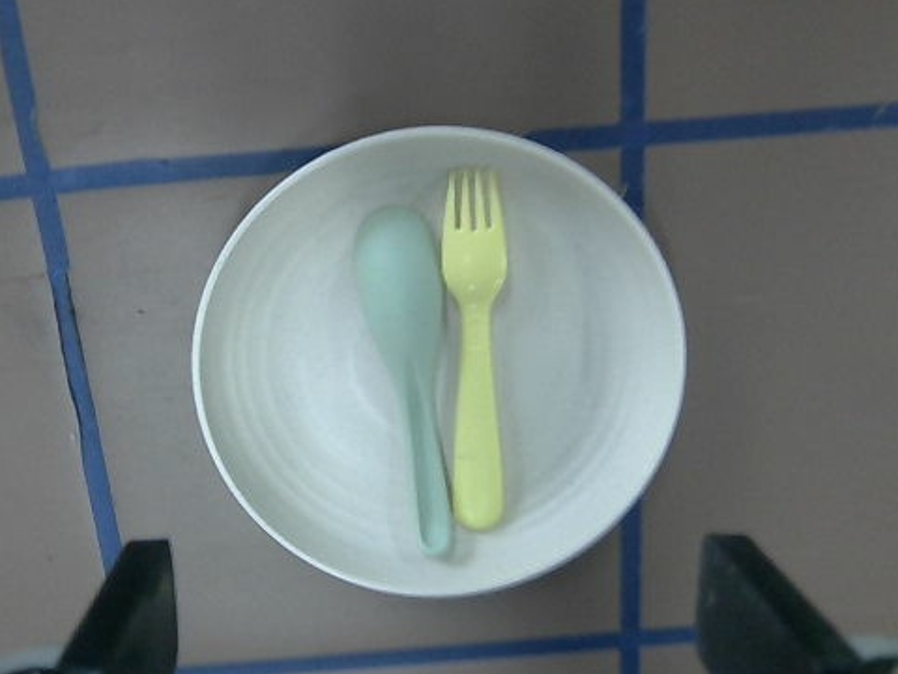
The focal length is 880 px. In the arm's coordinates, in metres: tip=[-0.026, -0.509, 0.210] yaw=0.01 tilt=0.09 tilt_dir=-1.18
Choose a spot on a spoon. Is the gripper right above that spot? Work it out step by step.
Spoon: pixel (397, 263)
Where the gripper would land: (395, 302)
Gap right in the picture: about 0.001 m
Gap up in the picture: about 0.016 m
Picture right, in the arm's axes = (cos(yaw), sin(yaw)) = (cos(0.01), sin(0.01)) = (1.000, 0.010)
Picture up, in the arm's axes = (-sin(yaw), cos(yaw)) = (-0.010, 1.000)
Move = gap right * picture right + gap up * picture up = 0.001 * (1.000, 0.010) + 0.016 * (-0.010, 1.000) = (0.001, 0.016) m
Goal = tip + move = (-0.026, -0.509) + (0.001, 0.016) = (-0.025, -0.493) m
Length of the move = sqrt(0.001^2 + 0.016^2) = 0.016 m
Lined up (within 0.02 m)? 0.016 < 0.02, so yes
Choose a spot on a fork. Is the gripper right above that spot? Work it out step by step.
Fork: pixel (472, 238)
Where the gripper would land: (395, 302)
Gap right in the picture: about 0.031 m
Gap up in the picture: about 0.026 m
Picture right, in the arm's axes = (cos(yaw), sin(yaw)) = (cos(0.01), sin(0.01)) = (1.000, 0.010)
Picture up, in the arm's axes = (-sin(yaw), cos(yaw)) = (-0.010, 1.000)
Move = gap right * picture right + gap up * picture up = 0.031 * (1.000, 0.010) + 0.026 * (-0.010, 1.000) = (0.031, 0.026) m
Goal = tip + move = (-0.026, -0.509) + (0.031, 0.026) = (0.005, -0.483) m
Length of the move = sqrt(0.031^2 + 0.026^2) = 0.040 m
Lined up (within 0.02 m)? 0.040 >= 0.02, so no
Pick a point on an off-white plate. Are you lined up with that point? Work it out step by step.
Off-white plate: pixel (302, 422)
Where the gripper would land: (395, 302)
Gap right in the picture: about -0.041 m
Gap up in the picture: about -0.055 m
Picture right, in the arm's axes = (cos(yaw), sin(yaw)) = (cos(0.01), sin(0.01)) = (1.000, 0.010)
Picture up, in the arm's axes = (-sin(yaw), cos(yaw)) = (-0.010, 1.000)
Move = gap right * picture right + gap up * picture up = -0.041 * (1.000, 0.010) + (-0.055) * (-0.010, 1.000) = (-0.040, -0.055) m
Goal = tip + move = (-0.026, -0.509) + (-0.040, -0.055) = (-0.066, -0.564) m
Length of the move = sqrt((-0.040)^2 + (-0.055)^2) = 0.068 m
Lined up (within 0.02 m)? 0.068 >= 0.02, so no
